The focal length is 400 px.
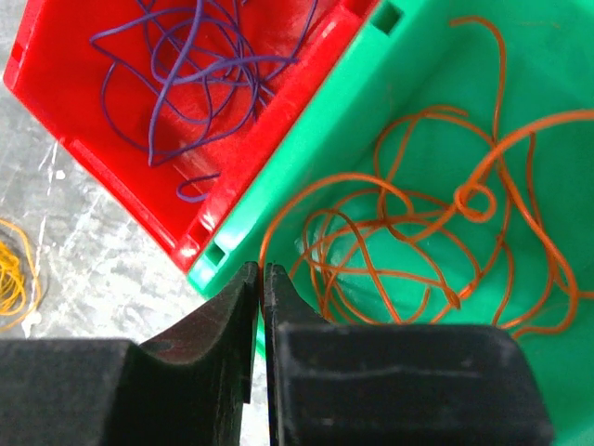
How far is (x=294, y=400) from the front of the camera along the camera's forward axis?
30mm

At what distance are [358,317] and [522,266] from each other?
0.077 meters

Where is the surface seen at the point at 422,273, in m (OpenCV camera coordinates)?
(0.058, 0.023, 0.189)

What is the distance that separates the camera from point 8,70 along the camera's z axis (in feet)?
0.544

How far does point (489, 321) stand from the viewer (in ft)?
0.600

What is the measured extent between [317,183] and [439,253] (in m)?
0.074

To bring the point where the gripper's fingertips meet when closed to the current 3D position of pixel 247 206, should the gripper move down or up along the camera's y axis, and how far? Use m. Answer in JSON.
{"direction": "up", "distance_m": 0.023}

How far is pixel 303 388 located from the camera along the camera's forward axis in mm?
31

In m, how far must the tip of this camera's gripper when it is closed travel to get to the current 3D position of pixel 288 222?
0.023

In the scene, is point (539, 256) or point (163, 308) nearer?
point (539, 256)

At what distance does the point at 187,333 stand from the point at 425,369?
0.190ft

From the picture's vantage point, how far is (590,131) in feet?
0.513

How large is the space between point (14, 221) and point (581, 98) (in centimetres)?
36.1

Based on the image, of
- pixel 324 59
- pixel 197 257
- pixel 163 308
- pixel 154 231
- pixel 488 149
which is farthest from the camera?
pixel 163 308

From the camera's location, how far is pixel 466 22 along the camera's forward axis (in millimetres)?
141

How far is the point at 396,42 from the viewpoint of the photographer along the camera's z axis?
4.16 inches

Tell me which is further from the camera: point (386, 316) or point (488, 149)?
point (386, 316)

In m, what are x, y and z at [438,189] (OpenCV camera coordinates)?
(0.062, -0.015, 0.180)

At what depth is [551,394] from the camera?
122mm

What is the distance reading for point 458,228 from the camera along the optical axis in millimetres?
180

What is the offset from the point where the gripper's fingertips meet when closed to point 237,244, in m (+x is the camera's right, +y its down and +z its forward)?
(-0.007, -0.011, -0.014)

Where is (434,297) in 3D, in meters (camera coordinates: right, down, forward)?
(0.063, 0.034, 0.189)

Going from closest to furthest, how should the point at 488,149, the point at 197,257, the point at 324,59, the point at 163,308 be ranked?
the point at 324,59
the point at 197,257
the point at 488,149
the point at 163,308

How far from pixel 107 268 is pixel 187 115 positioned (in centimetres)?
12.6

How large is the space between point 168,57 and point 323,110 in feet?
0.439

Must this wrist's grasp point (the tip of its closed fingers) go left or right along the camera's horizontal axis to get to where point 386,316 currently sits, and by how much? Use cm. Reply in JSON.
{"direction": "right", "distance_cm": 5.6}
